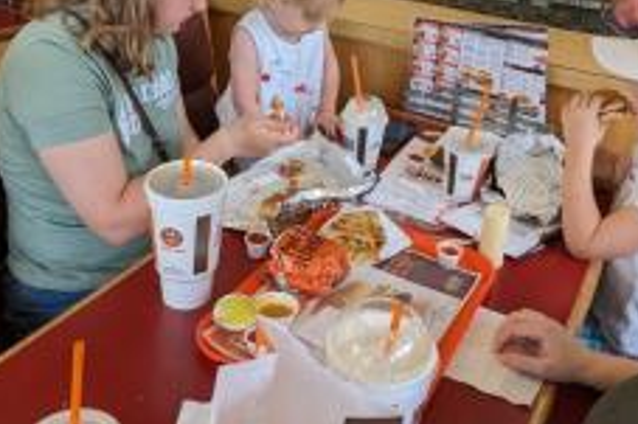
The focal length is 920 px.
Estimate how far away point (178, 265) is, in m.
1.00
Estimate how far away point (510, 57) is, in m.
1.44
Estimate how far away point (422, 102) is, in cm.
153.8
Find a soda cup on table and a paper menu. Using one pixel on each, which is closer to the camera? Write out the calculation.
Soda cup on table: at (186, 228), depth ≈ 98.6 cm
Paper menu: at (476, 65), depth ≈ 147.2 cm
Compare the depths: 98.6 < 147.2
Answer: soda cup on table
